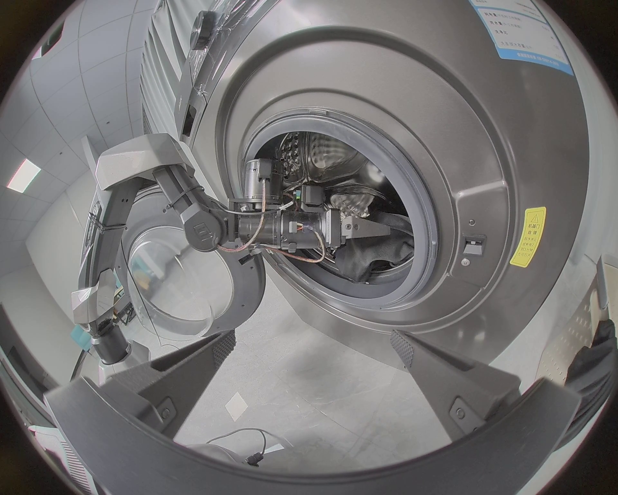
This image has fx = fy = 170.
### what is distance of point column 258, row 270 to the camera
40.2 centimeters.

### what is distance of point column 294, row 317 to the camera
72.0 centimeters.

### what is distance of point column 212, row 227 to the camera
19.8 centimeters.

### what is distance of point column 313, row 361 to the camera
52.1 centimeters.

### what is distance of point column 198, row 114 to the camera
20.8 centimeters.

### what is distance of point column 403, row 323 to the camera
24.1 centimeters.

